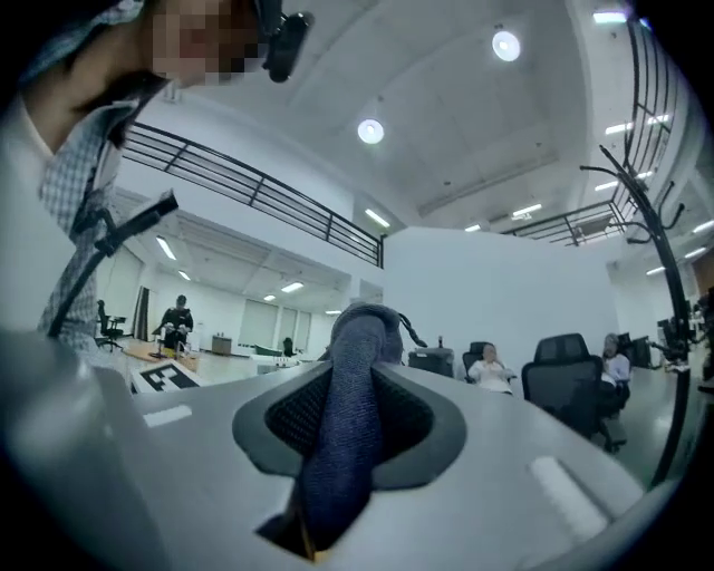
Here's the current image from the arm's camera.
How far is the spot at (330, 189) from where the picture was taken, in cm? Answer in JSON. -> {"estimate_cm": 347.2}
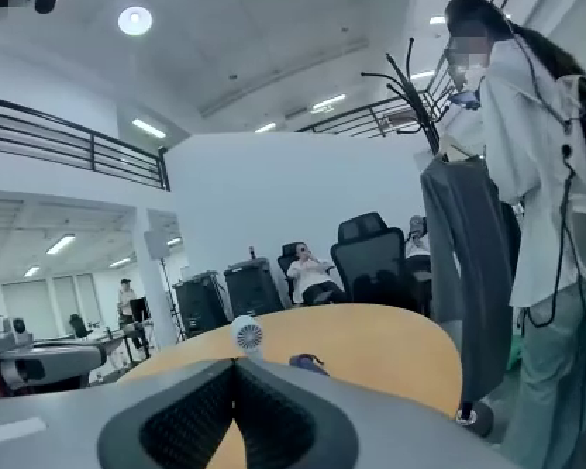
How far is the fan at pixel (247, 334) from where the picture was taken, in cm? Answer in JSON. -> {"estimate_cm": 31.9}
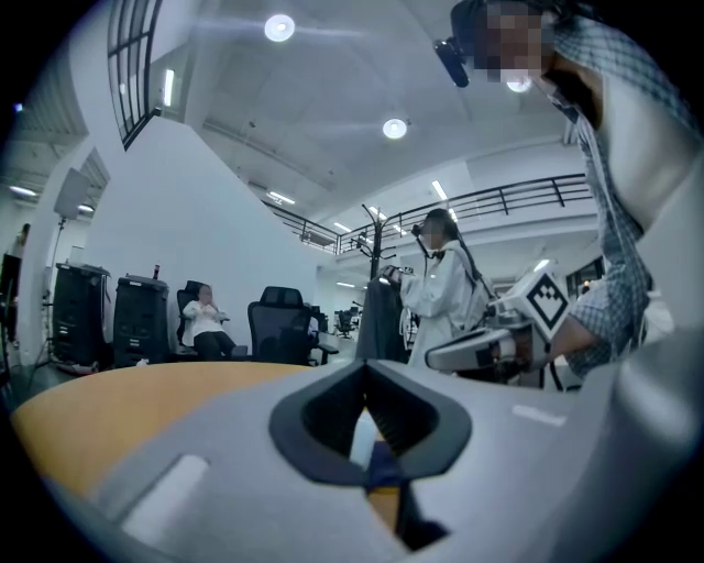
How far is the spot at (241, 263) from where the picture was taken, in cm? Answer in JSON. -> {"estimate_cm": 209.1}
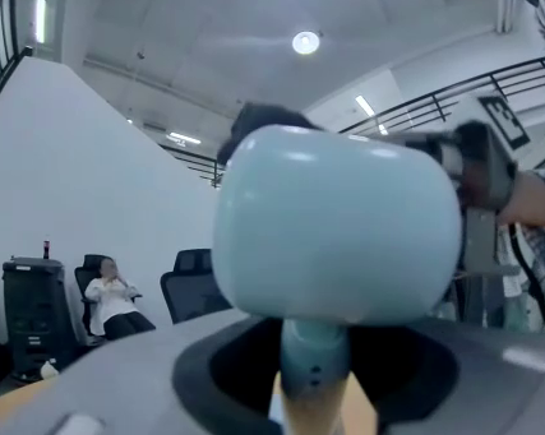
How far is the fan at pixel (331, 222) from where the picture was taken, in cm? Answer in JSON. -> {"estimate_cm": 5.1}
